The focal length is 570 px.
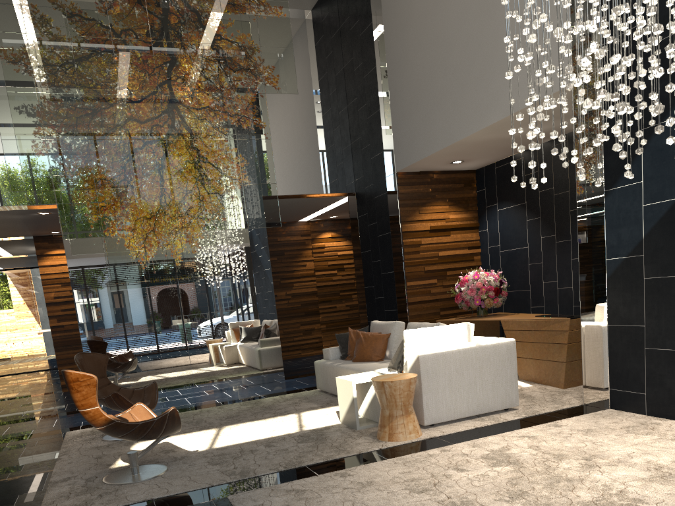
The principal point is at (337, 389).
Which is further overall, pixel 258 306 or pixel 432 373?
pixel 258 306

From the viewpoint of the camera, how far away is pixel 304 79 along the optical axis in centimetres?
853

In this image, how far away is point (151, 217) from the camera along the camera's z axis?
23.3 ft

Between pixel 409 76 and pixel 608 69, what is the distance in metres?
4.47

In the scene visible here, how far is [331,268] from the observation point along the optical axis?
476 inches

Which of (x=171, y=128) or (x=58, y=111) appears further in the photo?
(x=171, y=128)

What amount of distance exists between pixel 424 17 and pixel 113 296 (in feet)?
17.3

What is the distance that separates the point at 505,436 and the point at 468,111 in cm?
377

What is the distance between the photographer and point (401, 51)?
7.18m

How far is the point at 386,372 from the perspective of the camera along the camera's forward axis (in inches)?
225

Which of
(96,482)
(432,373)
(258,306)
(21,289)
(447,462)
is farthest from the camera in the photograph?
(21,289)

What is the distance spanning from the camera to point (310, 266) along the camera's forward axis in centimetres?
1194

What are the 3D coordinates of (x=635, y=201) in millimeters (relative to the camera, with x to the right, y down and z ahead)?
(2339, -1475, 4467)

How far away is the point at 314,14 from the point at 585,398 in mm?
7018

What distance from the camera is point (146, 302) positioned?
805 cm

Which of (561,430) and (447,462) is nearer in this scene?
(447,462)

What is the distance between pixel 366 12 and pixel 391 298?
154 inches

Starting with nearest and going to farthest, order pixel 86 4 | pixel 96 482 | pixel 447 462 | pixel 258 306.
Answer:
pixel 447 462, pixel 96 482, pixel 86 4, pixel 258 306

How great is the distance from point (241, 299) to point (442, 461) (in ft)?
17.6

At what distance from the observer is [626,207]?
14.9 ft

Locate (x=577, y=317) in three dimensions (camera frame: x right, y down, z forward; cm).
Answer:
(254, -76, 602)

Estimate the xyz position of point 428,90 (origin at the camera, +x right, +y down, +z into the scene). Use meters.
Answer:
(1.09, -3.56, 6.77)

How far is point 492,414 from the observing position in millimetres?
5256
